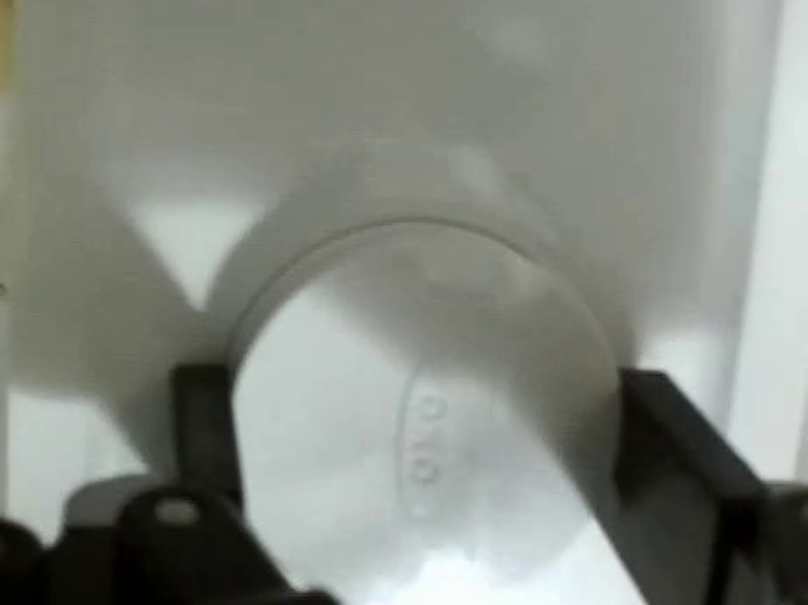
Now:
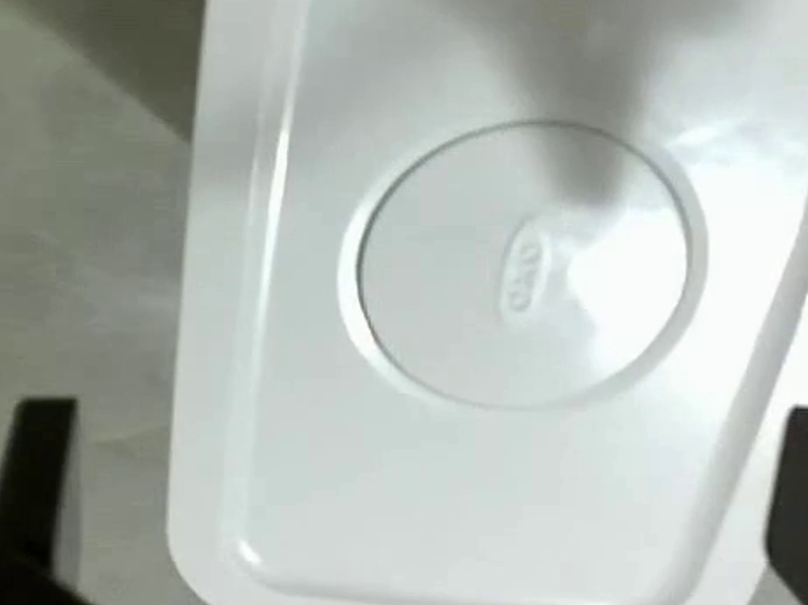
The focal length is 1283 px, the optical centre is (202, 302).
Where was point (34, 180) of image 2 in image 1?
out of view
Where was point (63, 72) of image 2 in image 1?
out of view
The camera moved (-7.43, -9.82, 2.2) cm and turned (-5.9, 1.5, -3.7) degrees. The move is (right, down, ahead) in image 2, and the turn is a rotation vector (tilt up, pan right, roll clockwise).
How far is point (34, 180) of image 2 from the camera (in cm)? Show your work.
Match in image 1: out of view, so can't triangulate
Depth by eye ≈ 38.8 cm
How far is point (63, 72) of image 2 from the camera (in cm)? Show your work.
Match in image 1: out of view, so can't triangulate
Depth by eye ≈ 37.0 cm
